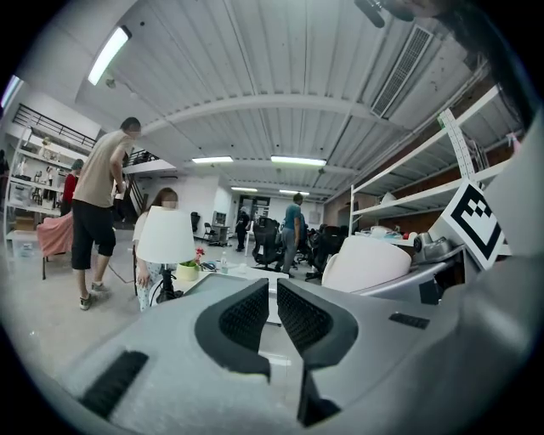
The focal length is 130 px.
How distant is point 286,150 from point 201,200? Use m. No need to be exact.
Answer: 3.84 meters
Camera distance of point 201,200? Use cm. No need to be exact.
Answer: 484 centimeters
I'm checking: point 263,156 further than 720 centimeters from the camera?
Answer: No
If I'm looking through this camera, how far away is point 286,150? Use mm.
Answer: 3029 millimeters
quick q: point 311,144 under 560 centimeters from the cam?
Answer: Yes
